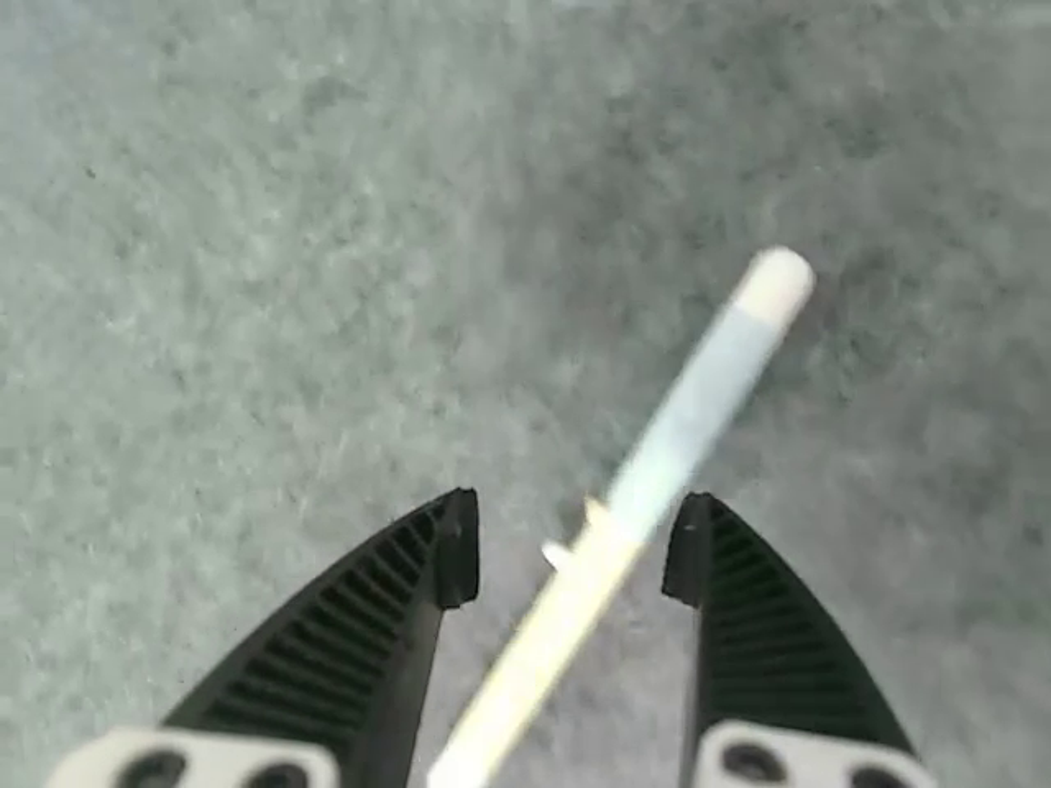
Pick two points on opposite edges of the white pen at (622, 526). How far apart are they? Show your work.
Actual span ≈ 1.4 cm
Opposite edges: (590, 505), (646, 542)
Span in the image = √((646 - 590)² + (542 - 505)²) = 67 px
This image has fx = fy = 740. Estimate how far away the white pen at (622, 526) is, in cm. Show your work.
Distance = focal length · actual span / span in the image = 740 · 1.4 / 67 = 15.5 cm
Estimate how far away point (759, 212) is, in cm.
15.2
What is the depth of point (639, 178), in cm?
15.7
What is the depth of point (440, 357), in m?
0.17
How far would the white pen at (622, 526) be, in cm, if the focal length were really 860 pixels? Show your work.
Distance = focal length · actual span / span in the image = 860 · 1.4 / 67 = 18.0 cm
